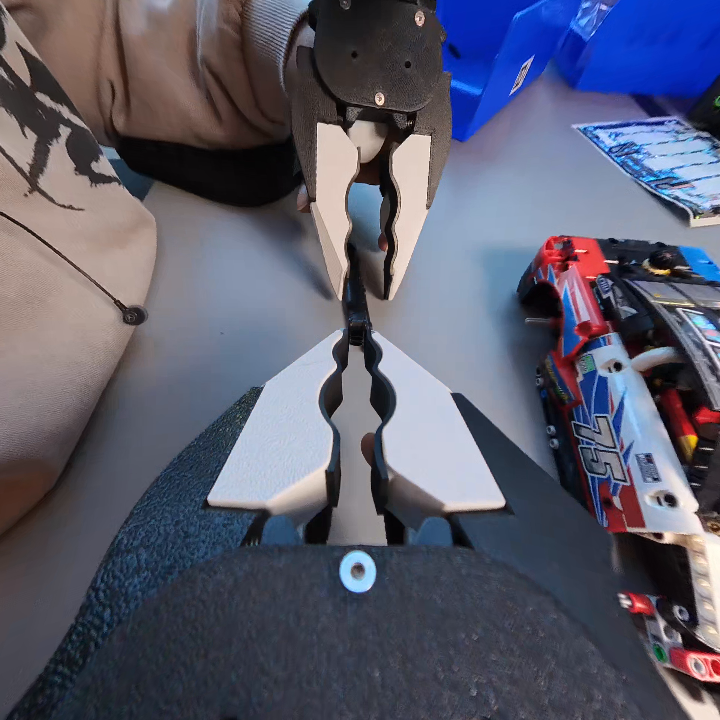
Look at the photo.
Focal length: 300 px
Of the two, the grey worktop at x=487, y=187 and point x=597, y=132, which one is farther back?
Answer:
Point x=597, y=132
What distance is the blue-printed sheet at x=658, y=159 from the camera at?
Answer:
About 343 millimeters
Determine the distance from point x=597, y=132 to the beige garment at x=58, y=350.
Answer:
About 575 millimeters
